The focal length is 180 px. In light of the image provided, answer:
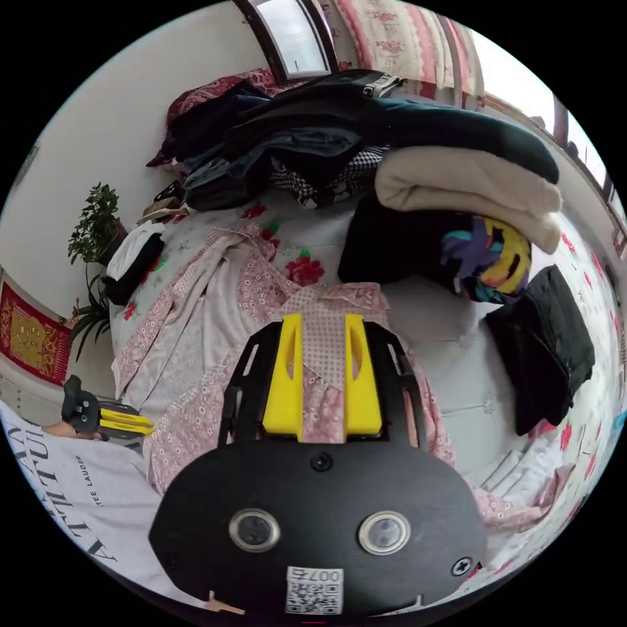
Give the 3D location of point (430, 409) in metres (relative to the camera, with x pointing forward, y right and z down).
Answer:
(0.172, 0.136, 0.107)

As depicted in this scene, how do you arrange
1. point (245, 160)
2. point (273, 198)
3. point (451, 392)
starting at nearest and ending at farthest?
point (451, 392) → point (245, 160) → point (273, 198)

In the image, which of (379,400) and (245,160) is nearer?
(379,400)

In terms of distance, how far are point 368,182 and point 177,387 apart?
1.790 feet

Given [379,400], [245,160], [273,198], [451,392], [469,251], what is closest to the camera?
[379,400]

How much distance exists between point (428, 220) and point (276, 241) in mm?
271

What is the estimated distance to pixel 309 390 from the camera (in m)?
0.207

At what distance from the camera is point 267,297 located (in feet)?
0.921

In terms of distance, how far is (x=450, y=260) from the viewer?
0.494ft

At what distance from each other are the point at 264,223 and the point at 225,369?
31.8 cm

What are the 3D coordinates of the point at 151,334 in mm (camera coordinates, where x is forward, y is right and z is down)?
(287, -341, 35)

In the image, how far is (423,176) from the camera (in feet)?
0.447

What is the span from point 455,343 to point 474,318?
0.056 m

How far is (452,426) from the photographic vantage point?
16.4 cm

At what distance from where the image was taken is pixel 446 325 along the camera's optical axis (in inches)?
8.41

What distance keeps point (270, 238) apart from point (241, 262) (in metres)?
0.079

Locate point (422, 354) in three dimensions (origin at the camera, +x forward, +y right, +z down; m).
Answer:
(0.208, 0.138, 0.047)

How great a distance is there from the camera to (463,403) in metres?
0.171

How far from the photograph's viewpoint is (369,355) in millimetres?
84

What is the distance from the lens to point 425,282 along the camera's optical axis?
0.243m

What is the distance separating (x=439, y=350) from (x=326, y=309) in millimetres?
161

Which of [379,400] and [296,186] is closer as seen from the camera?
[379,400]

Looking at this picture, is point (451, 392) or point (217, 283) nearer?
point (451, 392)
